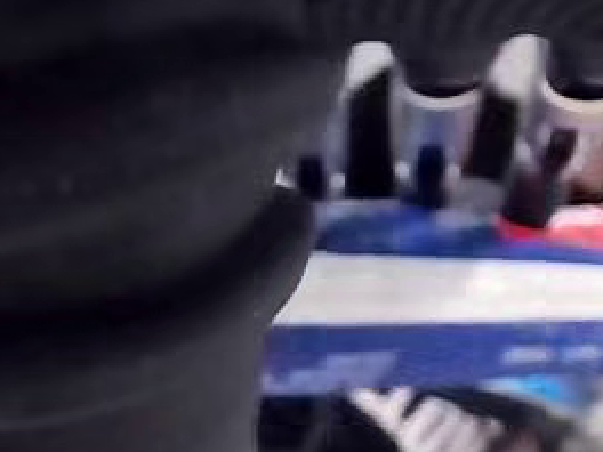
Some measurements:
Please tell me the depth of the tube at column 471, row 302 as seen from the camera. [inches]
Depth: 7.1 in.
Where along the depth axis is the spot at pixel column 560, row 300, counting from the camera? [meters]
The camera is 0.187 m from the spot at pixel column 560, row 300.
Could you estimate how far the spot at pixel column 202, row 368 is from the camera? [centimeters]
It's 7.7 cm away.
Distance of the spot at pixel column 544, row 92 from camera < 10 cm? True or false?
False
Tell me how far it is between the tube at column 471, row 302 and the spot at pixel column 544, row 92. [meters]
roughly 0.063 m
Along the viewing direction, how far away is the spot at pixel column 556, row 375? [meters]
Its depth is about 0.185 m.
